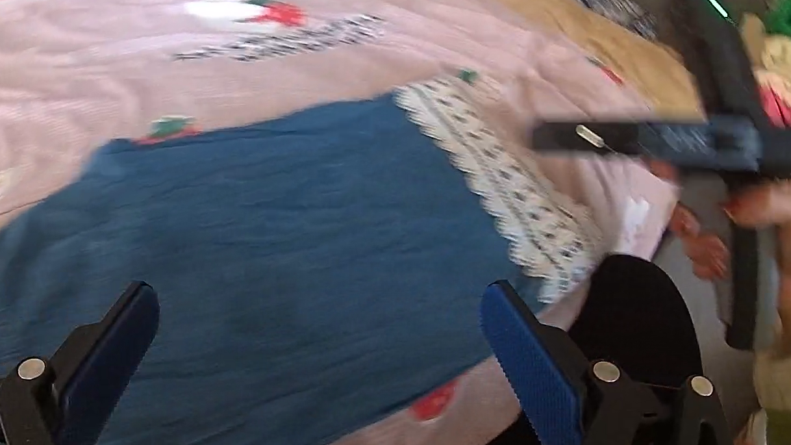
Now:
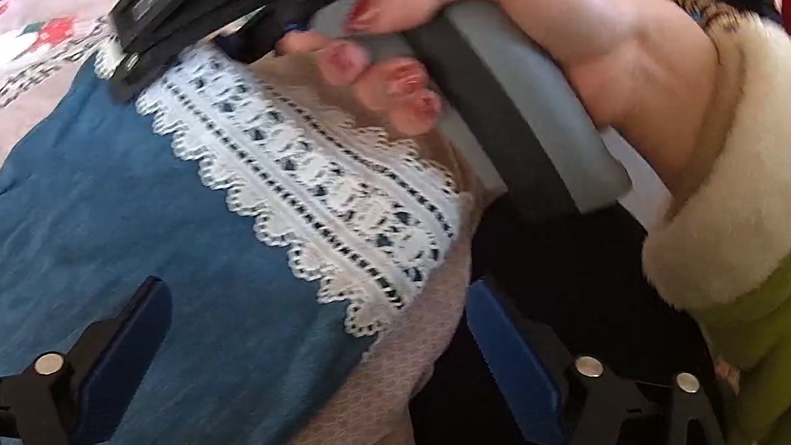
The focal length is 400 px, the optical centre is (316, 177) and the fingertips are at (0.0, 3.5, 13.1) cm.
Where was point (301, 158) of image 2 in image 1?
[527, 195]
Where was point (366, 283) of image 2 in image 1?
[554, 273]
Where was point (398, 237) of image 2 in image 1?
[574, 254]
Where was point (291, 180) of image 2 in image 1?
[519, 205]
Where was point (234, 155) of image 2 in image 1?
[487, 179]
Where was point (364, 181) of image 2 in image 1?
[560, 220]
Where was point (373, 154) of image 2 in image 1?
[567, 208]
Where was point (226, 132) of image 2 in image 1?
[487, 167]
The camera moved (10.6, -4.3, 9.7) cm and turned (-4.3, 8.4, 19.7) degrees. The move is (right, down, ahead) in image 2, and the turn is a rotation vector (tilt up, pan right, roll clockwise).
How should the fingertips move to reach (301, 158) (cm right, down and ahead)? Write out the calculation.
In image 1: (527, 195)
Lens distortion: too large to triangulate
Depth by eye ≈ 16.7 cm
Right of the camera = (x - centre x) · depth / focal length = (301 - 316) · 16.7 / 400 = -0.6 cm
Down from the camera = (y - centre y) · depth / focal length = (158 - 177) · 16.7 / 400 = -0.8 cm
From the fingertips = (right, down, depth) - fingertips = (-0.6, -0.8, 16.7) - (0.0, 3.5, 13.1) = (-0.6, -4.3, 3.6) cm
Would the fingertips close on that exact spot? no
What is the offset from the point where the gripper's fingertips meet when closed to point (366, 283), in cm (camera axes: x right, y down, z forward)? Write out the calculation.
In image 1: (554, 273)
Lens distortion: too large to triangulate
Depth by eye ≈ 14.1 cm
Right of the camera ≈ 1.8 cm
Down from the camera ≈ 3.9 cm
From the fingertips = (right, down, depth) - fingertips = (1.8, 3.9, 14.1) - (0.0, 3.5, 13.1) = (1.8, 0.4, 1.0) cm
Would the fingertips close on that exact spot? maybe
